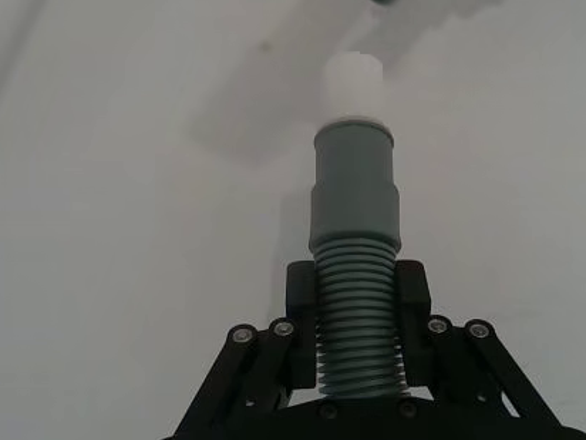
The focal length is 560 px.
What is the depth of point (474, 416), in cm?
10.6
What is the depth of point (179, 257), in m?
0.20
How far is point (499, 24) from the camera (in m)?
0.23
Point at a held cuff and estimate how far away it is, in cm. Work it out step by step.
Location: (354, 178)
Edge pixels: (313, 187), (394, 184)
Size in pixels = √((394 − 313)² + (187 − 184)²) = 81 px
Physical size ≈ 2.4 cm
Depth = focal length × physical size ÷ size in pixels = 560 × 2.4 ÷ 81 = 16.6 cm
